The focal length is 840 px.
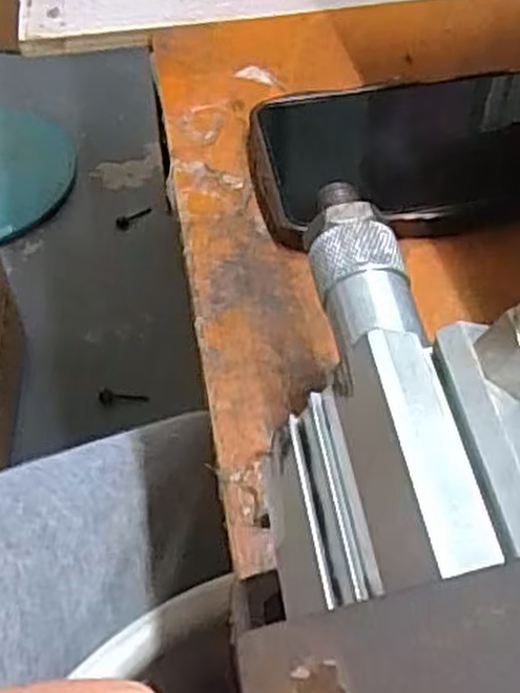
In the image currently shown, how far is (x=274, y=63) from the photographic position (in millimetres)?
376

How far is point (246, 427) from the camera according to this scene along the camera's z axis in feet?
0.883

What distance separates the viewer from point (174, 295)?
3.845 ft

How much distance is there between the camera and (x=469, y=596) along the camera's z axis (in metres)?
0.136

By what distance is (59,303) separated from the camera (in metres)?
1.198

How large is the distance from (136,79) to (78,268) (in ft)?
1.289

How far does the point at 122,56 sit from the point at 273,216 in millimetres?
1192

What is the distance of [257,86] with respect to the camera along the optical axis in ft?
1.203

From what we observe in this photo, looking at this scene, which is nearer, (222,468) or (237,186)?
(222,468)

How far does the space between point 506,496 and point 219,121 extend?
241mm

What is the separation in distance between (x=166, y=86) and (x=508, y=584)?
0.941 ft

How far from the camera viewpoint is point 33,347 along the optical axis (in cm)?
117.8

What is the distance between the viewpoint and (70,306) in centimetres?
119.0

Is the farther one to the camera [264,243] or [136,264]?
[136,264]

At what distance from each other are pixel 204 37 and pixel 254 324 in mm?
173

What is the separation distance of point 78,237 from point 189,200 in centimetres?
98.5

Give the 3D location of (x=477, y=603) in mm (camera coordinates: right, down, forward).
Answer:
(33, 38, 135)

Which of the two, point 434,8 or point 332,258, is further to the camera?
point 434,8

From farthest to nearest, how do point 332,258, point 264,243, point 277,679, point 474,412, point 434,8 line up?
1. point 434,8
2. point 264,243
3. point 332,258
4. point 474,412
5. point 277,679

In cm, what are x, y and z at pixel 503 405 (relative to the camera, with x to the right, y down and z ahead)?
(4.6, 1.0, 16.5)

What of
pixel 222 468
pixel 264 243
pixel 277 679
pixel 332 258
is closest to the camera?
pixel 277 679

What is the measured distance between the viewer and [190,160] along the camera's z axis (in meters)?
0.338

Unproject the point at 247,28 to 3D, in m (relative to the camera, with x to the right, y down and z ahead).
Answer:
(-0.006, -0.156, 0.392)
